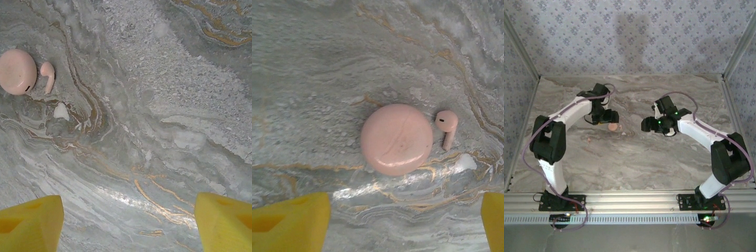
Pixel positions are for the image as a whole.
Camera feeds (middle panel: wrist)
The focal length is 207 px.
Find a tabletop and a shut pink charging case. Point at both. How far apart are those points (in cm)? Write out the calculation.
Tabletop: pixel (311, 63), depth ≈ 12.4 cm
Shut pink charging case: pixel (396, 139), depth ≈ 13.0 cm
Gap in the image plane ≈ 7.0 cm
Depth gap = 13.0 - 12.4 = 0.6 cm
Straight-line distance = √(gap in the image plane² + depth gap²) = √(7.0² + 0.6²) = 7.0 cm
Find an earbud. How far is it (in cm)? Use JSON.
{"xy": [446, 125], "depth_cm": 14.9}
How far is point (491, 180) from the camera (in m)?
0.19
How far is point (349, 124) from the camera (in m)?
0.14
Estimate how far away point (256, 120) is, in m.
0.12
